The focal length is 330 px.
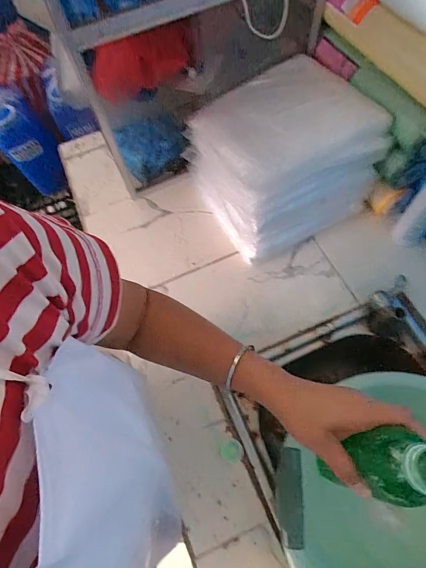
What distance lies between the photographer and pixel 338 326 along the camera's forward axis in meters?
0.568

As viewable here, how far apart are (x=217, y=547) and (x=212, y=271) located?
41.3 centimetres

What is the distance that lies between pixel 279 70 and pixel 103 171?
0.439 metres

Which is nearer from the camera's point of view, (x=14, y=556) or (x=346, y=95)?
(x=14, y=556)

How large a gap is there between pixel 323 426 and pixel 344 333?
0.974ft

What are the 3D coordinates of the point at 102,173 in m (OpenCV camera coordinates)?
(-0.263, -0.263, 0.787)

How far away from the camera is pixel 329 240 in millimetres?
636

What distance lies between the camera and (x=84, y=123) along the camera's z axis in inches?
54.28

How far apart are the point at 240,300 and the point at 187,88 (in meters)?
0.412

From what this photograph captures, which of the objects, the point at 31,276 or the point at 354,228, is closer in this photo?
the point at 31,276

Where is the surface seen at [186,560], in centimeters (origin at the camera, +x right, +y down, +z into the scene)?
(-8.7, 90.3, 108.4)

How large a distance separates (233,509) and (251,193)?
45.2 cm

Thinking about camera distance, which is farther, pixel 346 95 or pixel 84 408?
pixel 346 95

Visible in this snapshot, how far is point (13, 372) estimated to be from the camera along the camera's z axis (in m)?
0.199

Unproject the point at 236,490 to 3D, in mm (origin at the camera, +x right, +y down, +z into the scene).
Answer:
(34, 292, 469)

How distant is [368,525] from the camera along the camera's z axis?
0.538 metres

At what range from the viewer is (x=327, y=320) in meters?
0.568

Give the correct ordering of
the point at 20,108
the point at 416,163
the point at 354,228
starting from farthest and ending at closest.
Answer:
the point at 20,108, the point at 354,228, the point at 416,163

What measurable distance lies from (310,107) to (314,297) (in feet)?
1.024

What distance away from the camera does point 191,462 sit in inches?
19.19

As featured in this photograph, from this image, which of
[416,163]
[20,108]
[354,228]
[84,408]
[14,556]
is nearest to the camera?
[14,556]

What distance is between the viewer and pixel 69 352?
240 millimetres

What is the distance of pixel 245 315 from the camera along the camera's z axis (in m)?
0.599
